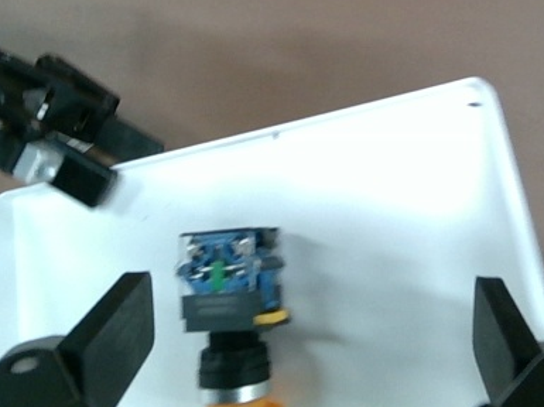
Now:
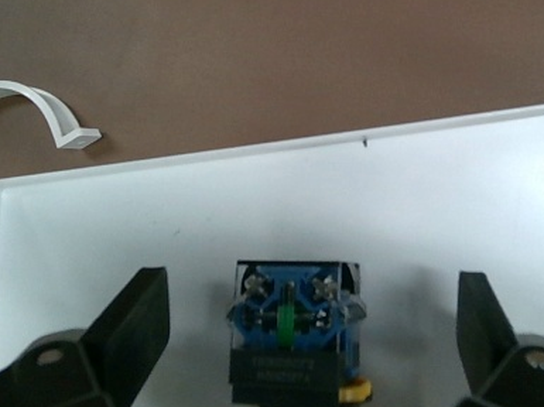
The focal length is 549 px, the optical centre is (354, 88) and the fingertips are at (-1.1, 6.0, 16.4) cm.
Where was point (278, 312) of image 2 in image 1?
[211, 266]
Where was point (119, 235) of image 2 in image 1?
[104, 224]
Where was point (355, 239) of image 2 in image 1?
[275, 209]
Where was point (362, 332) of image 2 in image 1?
[283, 276]
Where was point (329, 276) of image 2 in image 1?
[246, 238]
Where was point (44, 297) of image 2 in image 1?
[56, 278]
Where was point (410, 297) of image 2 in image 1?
[317, 248]
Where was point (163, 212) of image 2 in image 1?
[133, 204]
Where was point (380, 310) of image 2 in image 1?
[297, 259]
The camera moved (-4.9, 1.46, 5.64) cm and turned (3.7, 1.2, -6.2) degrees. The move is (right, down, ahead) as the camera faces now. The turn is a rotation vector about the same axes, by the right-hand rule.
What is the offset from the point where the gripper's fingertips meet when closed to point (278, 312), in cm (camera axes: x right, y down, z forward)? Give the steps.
In image 1: (211, 266)
Lens distortion: small
Without the rotation = (211, 266) rotated by (-3.7, -1.2, 6.2) degrees = (174, 289)
Parallax in x = 174 - 278 = -104 px
Pixels from centre = 174 - 354 = -180 px
Depth = (focal length * move right - pixels from centre * move ahead) / parallax = (549 * (-4.9) - (-180) * 5.64) / (-104) = (-2690.1 - (-1015.2)) / (-104) = -1674.9 / (-104) = 16.1 cm
Right of the camera = (x - centre x) * depth / focal length = (278 - 354) * 16.1 / 549 = -2.2 cm
Down from the camera = (y - centre y) * depth / focal length = (312 - 88) * 16.1 / 549 = 6.6 cm
From the fingertips = (right, down, depth) - fingertips = (-2.2, 6.6, 16.1) - (-1.1, 6.0, 16.4) = (-1.1, 0.6, -0.3) cm
Would closing now pinch that exact spot? yes
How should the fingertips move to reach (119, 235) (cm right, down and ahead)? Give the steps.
In image 1: (104, 224)
Lens distortion: small
Without the rotation = (104, 224) rotated by (-3.7, -1.2, 6.2) degrees = (70, 234)
Parallax in x = 70 - 119 = -49 px
Pixels from centre = 70 - 354 = -284 px
Depth = (focal length * move right - pixels from centre * move ahead) / parallax = (549 * (-4.9) - (-284) * 5.64) / (-49) = (-2690.1 - (-1601.76)) / (-49) = -1088.34 / (-49) = 22.2 cm
Right of the camera = (x - centre x) * depth / focal length = (119 - 354) * 22.2 / 549 = -9.5 cm
Down from the camera = (y - centre y) * depth / focal length = (235 - 88) * 22.2 / 549 = 5.9 cm
From the fingertips = (right, down, depth) - fingertips = (-9.5, 5.9, 22.2) - (-1.1, 6.0, 16.4) = (-8.4, -0.1, 5.8) cm
Would closing now pinch that exact spot? no
